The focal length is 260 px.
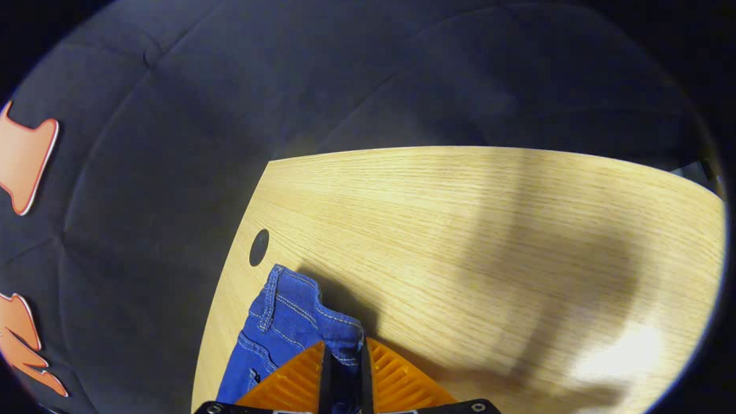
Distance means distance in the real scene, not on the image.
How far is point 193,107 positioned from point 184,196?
0.18 m

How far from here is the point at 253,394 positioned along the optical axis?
0.07 m

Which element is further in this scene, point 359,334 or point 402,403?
point 359,334

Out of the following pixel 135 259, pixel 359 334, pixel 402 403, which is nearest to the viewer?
pixel 402 403

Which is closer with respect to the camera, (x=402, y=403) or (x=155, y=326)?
(x=402, y=403)

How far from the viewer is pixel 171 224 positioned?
34.9 centimetres

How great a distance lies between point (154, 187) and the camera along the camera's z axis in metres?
0.32

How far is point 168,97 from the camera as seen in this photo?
294 mm

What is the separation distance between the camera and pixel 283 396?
0.223 feet

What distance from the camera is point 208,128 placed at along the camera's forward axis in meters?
0.37

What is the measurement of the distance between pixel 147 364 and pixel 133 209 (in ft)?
1.32

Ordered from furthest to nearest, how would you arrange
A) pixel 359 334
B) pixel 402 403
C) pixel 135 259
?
pixel 135 259
pixel 359 334
pixel 402 403

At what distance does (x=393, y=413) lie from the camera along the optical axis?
0.06 metres

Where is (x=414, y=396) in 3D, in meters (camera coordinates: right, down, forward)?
(0.021, 0.082, 0.072)

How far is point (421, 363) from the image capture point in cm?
11.3

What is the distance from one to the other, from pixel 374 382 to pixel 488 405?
0.165 feet

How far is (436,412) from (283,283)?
0.478 feet

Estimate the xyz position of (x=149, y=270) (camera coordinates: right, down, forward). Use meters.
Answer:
(-0.393, 0.115, 0.319)

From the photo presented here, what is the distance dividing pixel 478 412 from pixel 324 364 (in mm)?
77

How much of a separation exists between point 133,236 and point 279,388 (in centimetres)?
42.6

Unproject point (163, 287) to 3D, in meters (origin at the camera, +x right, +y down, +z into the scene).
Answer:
(-0.383, 0.160, 0.340)

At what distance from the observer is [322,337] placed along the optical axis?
0.13m
